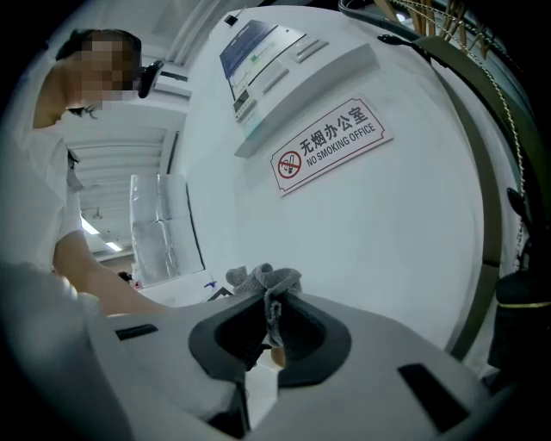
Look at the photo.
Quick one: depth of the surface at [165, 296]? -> 18.1 inches.
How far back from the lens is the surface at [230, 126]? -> 17.0 inches.
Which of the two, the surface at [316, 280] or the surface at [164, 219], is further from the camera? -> The surface at [164, 219].
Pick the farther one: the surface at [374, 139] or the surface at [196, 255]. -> The surface at [196, 255].
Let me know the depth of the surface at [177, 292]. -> 20.0 inches.
